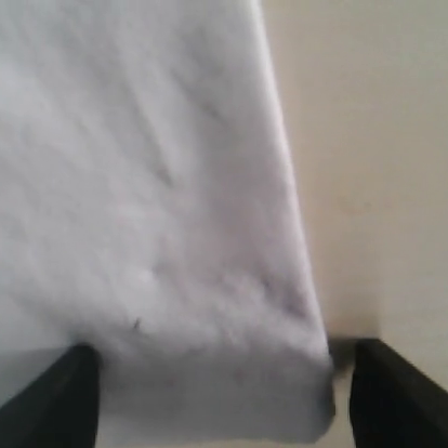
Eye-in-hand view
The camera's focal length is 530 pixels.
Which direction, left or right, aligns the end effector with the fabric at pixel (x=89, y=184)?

left

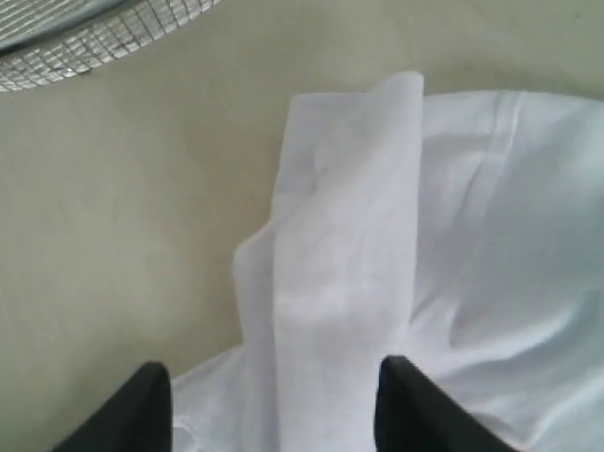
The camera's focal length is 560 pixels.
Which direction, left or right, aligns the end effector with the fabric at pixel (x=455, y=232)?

right

